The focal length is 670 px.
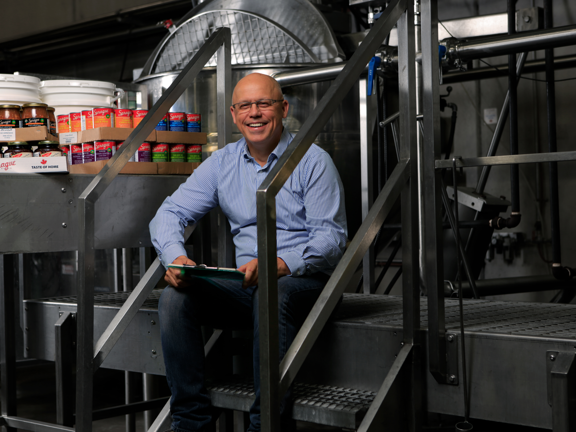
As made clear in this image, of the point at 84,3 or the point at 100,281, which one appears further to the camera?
the point at 84,3

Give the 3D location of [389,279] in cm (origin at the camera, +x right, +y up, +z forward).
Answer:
(66, -41, 440)

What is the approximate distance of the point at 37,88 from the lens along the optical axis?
243 cm

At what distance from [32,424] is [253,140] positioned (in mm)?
1366

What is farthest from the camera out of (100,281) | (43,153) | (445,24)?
(100,281)

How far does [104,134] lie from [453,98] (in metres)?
2.70

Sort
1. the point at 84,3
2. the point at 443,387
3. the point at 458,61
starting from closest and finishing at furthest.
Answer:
the point at 443,387 < the point at 458,61 < the point at 84,3

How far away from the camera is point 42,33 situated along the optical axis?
553cm

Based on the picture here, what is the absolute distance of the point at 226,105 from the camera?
2.41 meters

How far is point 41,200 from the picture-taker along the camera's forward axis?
6.52ft

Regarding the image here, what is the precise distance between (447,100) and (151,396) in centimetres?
256

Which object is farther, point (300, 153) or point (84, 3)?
point (84, 3)

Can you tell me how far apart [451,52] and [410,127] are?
2.73 feet

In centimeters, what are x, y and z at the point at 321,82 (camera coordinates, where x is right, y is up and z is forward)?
(16, 64, 321)

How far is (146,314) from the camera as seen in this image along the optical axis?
87.3 inches

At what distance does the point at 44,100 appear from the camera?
2512 millimetres

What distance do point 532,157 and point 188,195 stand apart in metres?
1.03

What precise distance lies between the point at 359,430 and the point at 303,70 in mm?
1744

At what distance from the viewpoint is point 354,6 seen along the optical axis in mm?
3265

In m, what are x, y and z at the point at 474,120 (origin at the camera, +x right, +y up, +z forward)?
(1.16, 0.60, 4.19)

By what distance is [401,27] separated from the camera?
1753 mm

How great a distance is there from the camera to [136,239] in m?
2.22

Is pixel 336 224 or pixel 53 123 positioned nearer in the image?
pixel 336 224
